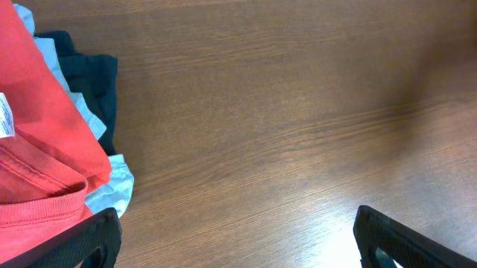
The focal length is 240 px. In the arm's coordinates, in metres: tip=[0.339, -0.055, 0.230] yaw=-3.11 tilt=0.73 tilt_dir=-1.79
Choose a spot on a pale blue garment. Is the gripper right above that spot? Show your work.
Pale blue garment: pixel (112, 196)
Going straight down, the gripper lands at: (199, 201)
Error right in the image ≈ -0.098 m
Error up in the image ≈ 0.006 m
Image right, in the arm's axes = (cos(yaw), sin(yaw)) = (cos(-3.11), sin(-3.11)) = (-1.000, -0.032)
Image up, in the arm's axes = (-sin(yaw), cos(yaw)) = (0.032, -1.000)
Move = error right * image right + error up * image up = -0.098 * (-1.000, -0.032) + 0.006 * (0.032, -1.000) = (0.098, -0.003) m
Target = tip + move = (0.339, -0.055) + (0.098, -0.003) = (0.437, -0.058) m
Length of the move = sqrt(0.098^2 + (-0.003)^2) = 0.098 m
Lined up (within 0.02 m)? 0.098 >= 0.02, so no
